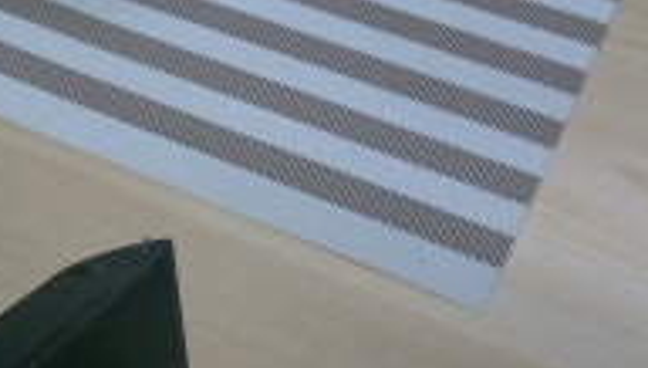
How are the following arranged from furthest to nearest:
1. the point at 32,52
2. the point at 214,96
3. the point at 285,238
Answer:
1. the point at 32,52
2. the point at 214,96
3. the point at 285,238

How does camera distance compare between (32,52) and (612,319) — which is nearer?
(612,319)

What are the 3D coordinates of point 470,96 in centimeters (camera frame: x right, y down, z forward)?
(4.9, -2.9, 24.1)

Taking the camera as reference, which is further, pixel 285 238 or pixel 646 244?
pixel 285 238

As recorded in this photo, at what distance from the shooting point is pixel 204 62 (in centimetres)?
26.7

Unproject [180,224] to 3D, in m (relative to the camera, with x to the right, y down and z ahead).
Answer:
(-0.042, 0.013, 0.237)

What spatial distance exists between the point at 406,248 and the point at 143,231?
0.264ft

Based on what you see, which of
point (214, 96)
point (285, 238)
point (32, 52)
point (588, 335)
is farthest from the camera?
point (32, 52)

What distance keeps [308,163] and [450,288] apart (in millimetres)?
62

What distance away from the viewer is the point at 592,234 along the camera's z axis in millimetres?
210

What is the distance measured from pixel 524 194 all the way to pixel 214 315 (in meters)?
0.10

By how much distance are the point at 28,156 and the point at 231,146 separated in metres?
0.07

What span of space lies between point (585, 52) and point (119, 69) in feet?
0.53

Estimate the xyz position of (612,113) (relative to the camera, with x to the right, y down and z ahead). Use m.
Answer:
(0.094, -0.024, 0.229)

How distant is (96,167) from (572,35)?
16.4 centimetres

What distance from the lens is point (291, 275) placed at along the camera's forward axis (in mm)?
221

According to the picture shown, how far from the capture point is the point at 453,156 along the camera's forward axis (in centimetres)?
23.1

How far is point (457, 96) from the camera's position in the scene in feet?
0.79

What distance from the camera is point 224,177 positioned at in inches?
9.53

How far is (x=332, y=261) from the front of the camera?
221 mm

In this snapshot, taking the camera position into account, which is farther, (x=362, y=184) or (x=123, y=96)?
(x=123, y=96)

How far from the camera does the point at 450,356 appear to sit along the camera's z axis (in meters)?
0.20

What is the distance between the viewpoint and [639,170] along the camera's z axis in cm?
21.7
